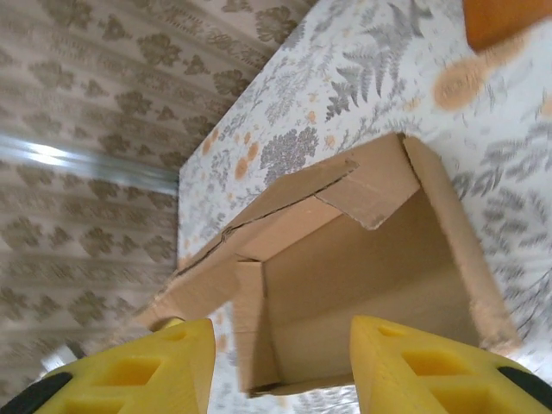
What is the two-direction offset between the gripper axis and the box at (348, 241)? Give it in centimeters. 7 cm to the right, 11 cm down.
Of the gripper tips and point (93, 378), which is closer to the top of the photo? The gripper tips.
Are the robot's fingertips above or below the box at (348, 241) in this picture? Below.
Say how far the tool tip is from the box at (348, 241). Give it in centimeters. Approximately 27 cm.
